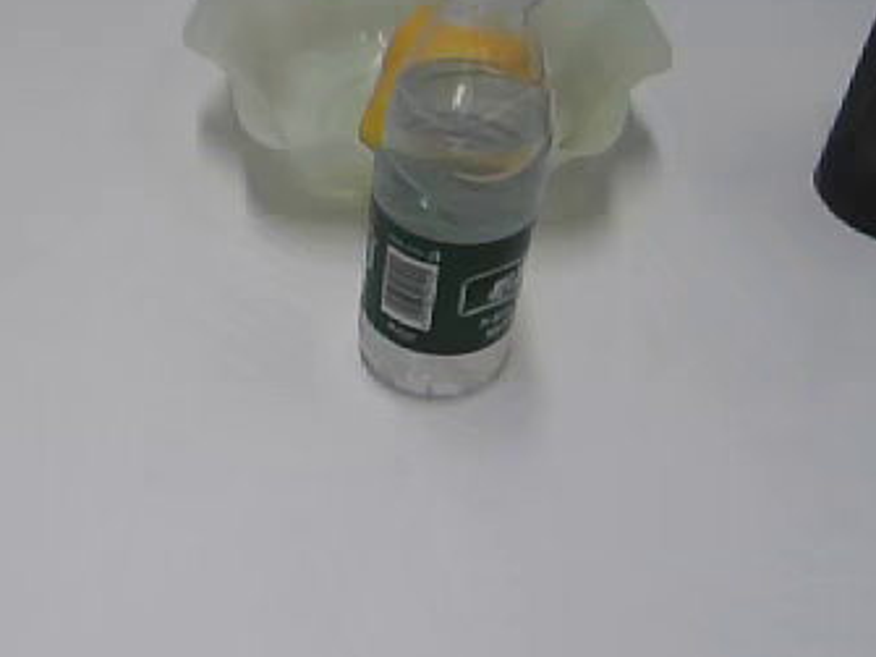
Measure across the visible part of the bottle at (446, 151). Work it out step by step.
Real span ~ 5.6 cm
Opposite edges: (377, 150), (547, 153)
Span in pixels = sqrt((547 - 377)**2 + (153 - 150)**2) = 170 px
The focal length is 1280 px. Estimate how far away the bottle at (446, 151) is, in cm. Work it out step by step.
Depth = focal length * real span / span in pixels = 1280 * 5.6 / 170 = 42.2 cm
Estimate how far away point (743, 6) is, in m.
0.689
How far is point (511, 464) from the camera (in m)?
0.466
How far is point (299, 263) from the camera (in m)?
0.537
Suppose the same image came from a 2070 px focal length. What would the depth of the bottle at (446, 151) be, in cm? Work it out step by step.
Depth = focal length * real span / span in pixels = 2070 * 5.6 / 170 = 68.2 cm
